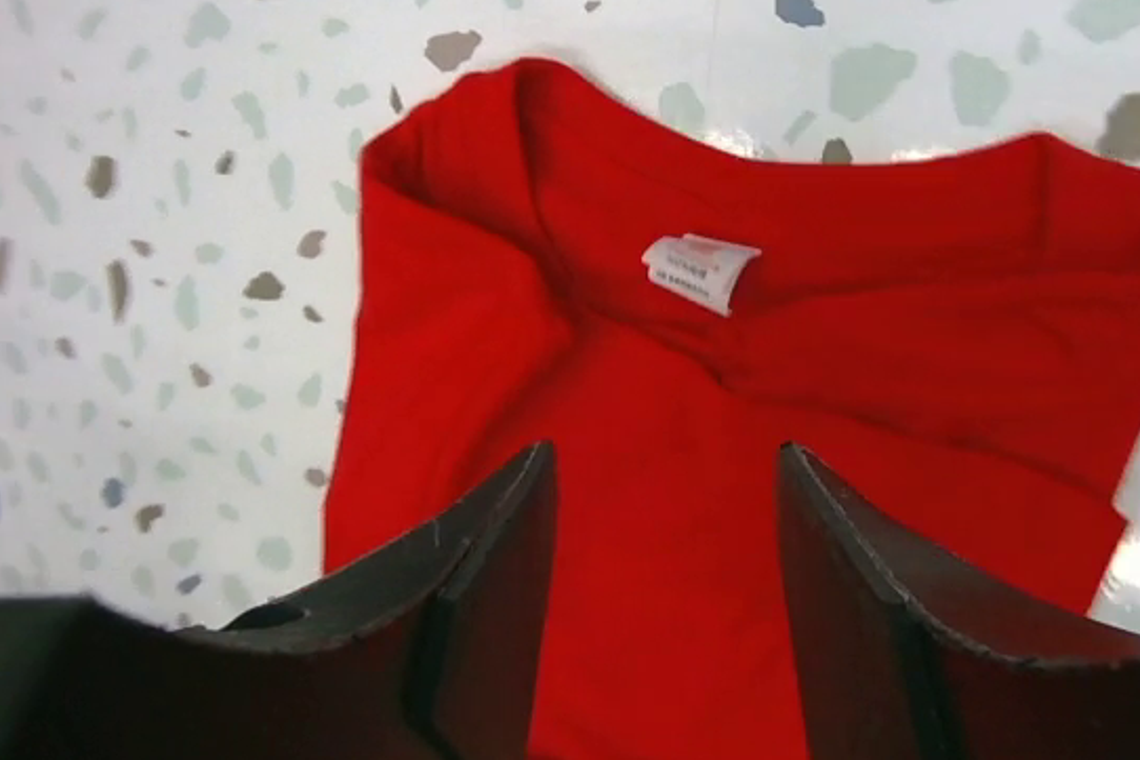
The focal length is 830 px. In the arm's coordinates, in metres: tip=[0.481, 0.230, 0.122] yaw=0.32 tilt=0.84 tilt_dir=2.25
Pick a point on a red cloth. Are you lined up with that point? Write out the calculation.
Red cloth: pixel (945, 325)
Where the gripper would land if lowered vertically: (782, 398)
Offset right in the picture: about 0.043 m
Offset up in the picture: about 0.021 m
Picture right, in the arm's axes = (cos(yaw), sin(yaw)) = (cos(0.32), sin(0.32)) = (0.949, 0.315)
Picture up, in the arm's axes = (-sin(yaw), cos(yaw)) = (-0.315, 0.949)
Move = offset right * picture right + offset up * picture up = 0.043 * (0.949, 0.315) + 0.021 * (-0.315, 0.949) = (0.034, 0.033) m
New position = tip + move = (0.481, 0.230) + (0.034, 0.033) = (0.515, 0.263) m
Length of the move = sqrt(0.034^2 + 0.033^2) = 0.047 m
Lined up (within 0.02 m)? 0.047 >= 0.02, so no
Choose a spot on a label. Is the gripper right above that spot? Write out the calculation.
Label: pixel (688, 266)
Where the gripper would land if lowered vertically: (782, 398)
Offset right in the picture: about -0.027 m
Offset up in the picture: about 0.036 m
Picture right, in the arm's axes = (cos(yaw), sin(yaw)) = (cos(0.32), sin(0.32)) = (0.949, 0.315)
Picture up, in the arm's axes = (-sin(yaw), cos(yaw)) = (-0.315, 0.949)
Move = offset right * picture right + offset up * picture up = -0.027 * (0.949, 0.315) + 0.036 * (-0.315, 0.949) = (-0.037, 0.026) m
New position = tip + move = (0.481, 0.230) + (-0.037, 0.026) = (0.444, 0.256) m
Length of the move = sqrt((-0.037)^2 + 0.026^2) = 0.045 m
Lined up (within 0.02 m)? 0.045 >= 0.02, so no
